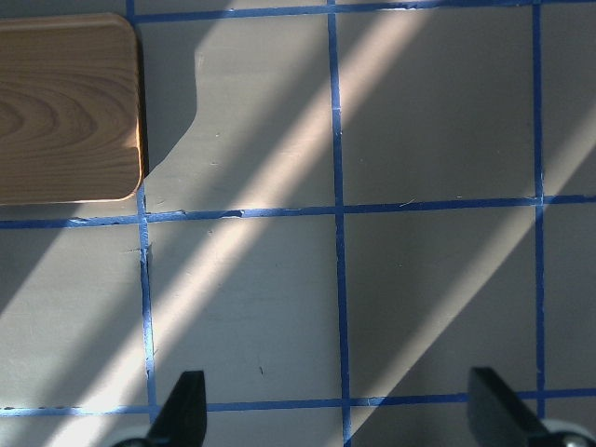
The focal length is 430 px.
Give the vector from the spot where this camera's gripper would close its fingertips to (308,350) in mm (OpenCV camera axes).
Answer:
(-4, 101, 375)

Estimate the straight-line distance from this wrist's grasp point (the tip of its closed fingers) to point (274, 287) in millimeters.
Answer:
375

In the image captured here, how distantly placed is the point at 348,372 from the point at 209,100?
375 millimetres

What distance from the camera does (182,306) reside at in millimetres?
535

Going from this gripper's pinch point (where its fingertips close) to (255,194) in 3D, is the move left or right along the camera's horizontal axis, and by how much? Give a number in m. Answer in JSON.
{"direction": "left", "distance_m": 0.069}

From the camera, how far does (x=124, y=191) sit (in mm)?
522

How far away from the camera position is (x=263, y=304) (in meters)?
0.533

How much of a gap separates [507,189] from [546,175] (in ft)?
0.163

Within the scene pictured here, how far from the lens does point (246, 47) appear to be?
20.42 inches

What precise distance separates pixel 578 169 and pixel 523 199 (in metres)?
0.075

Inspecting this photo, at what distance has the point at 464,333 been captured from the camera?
0.530 m

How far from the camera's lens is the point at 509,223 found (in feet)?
1.717

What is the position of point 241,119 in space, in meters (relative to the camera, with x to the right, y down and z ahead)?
(-0.073, -0.125, 0.523)

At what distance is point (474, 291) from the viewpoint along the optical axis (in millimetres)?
528

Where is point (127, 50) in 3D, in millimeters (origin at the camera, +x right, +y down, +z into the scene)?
(-210, -206, 515)

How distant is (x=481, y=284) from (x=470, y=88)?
0.782 feet

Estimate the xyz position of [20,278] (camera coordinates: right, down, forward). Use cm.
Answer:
(-35.3, 7.0, 53.7)

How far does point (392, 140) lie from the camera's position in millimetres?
521

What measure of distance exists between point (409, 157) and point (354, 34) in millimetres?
161

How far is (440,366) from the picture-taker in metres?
0.533

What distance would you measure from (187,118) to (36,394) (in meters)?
0.398

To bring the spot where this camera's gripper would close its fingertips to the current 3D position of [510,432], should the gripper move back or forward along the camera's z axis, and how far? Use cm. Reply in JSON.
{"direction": "back", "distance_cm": 4.4}
